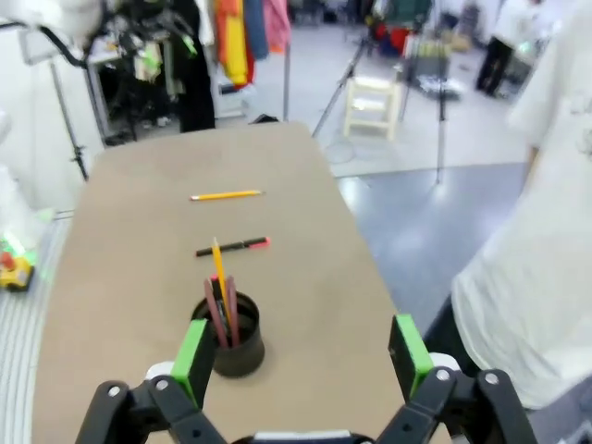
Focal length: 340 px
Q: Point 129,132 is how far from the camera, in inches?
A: 107.1 inches
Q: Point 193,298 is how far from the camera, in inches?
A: 20.3 inches
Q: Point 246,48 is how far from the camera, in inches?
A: 62.1 inches
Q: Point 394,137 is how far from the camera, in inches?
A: 109.0 inches
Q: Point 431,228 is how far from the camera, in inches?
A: 78.4 inches
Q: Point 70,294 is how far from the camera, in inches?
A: 19.9 inches
